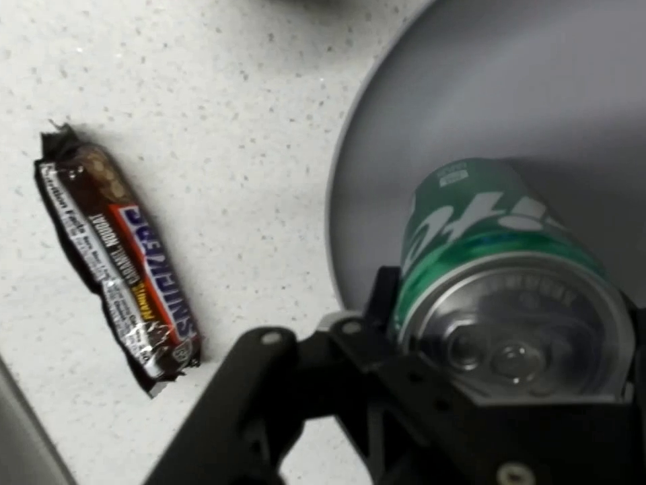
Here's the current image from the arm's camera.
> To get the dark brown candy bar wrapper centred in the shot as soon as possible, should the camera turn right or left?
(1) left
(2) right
1
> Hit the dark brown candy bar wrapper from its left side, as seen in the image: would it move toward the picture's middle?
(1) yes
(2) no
1
